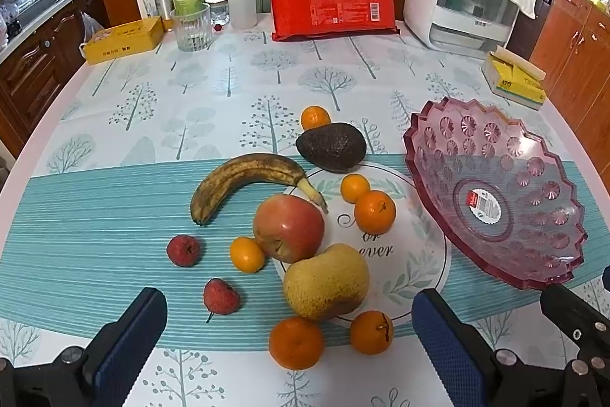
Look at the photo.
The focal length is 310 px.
To grasp the red apple at (287, 228), the gripper must open about 6 centimeters.
Measured across, the dark avocado at (331, 146) comes to 7 centimeters.
Measured point to point, the yellow box at (121, 38) and the spotted banana at (248, 178) are 50 centimeters apart.
Edge to edge, the yellow pear at (326, 281) spans 7 centimeters.
The distance separating the yellow pear at (326, 281) and the white appliance at (460, 0) is roughly 63 centimeters.
